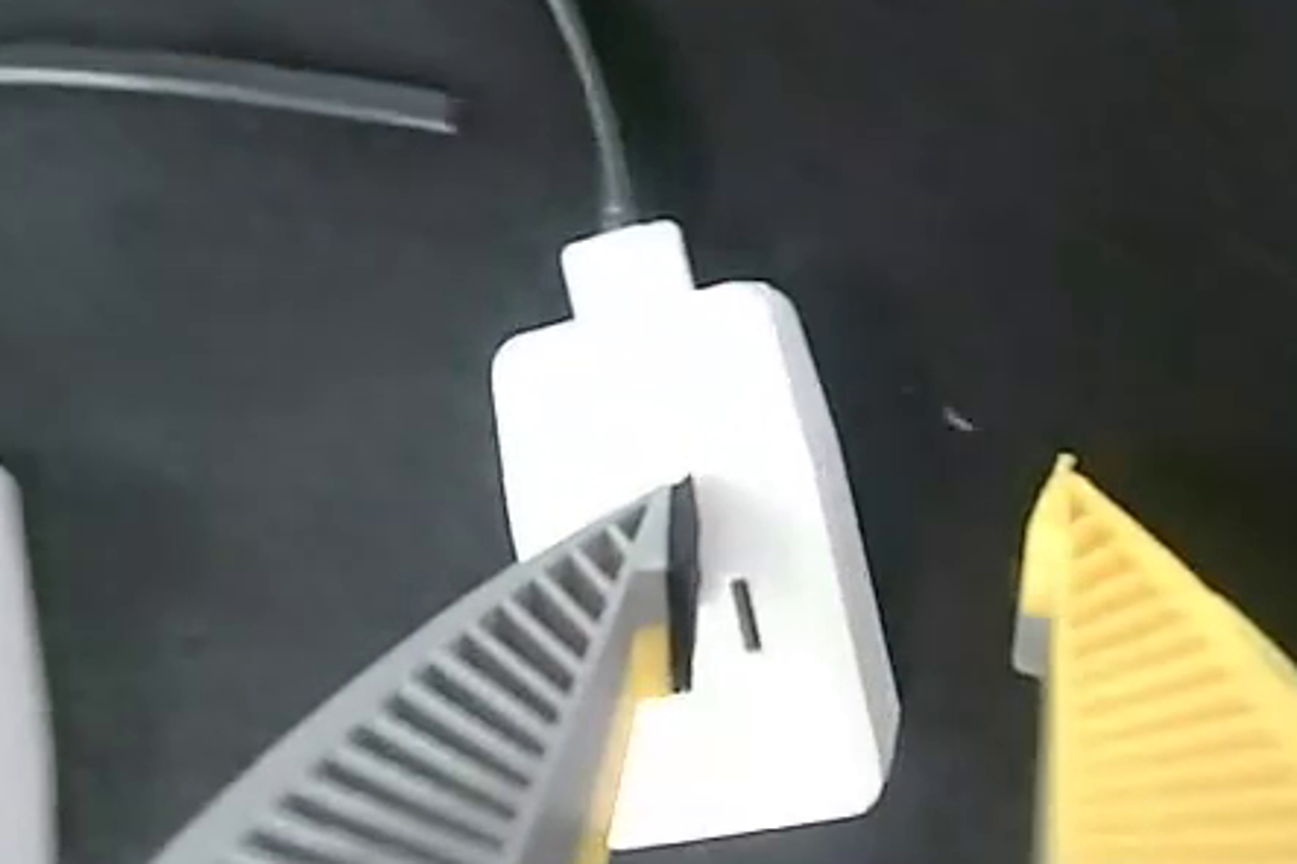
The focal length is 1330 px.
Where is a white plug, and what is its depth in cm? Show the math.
Location: (671, 379)
Edge pixels: (611, 234), (760, 831)
Size in the image = √((760 − 611)² + (831 − 234)²) = 615 px
True size ≈ 5.6 cm
Distance = focal length × true size / size in the image = 1330 × 5.6 / 615 = 12.1 cm
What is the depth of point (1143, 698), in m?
0.098
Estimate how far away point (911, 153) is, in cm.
12.9
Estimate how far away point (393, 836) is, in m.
0.085
